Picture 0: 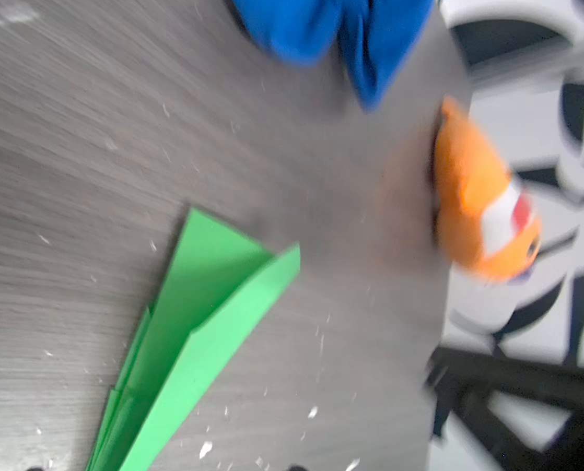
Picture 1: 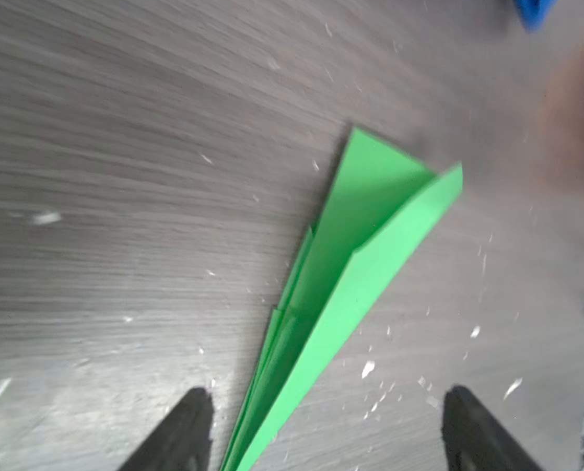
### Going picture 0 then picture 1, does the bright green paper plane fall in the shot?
no

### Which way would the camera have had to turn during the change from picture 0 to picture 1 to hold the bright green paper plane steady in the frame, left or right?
right

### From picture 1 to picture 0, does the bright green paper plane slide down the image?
yes

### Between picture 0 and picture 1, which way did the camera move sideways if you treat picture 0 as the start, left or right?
left

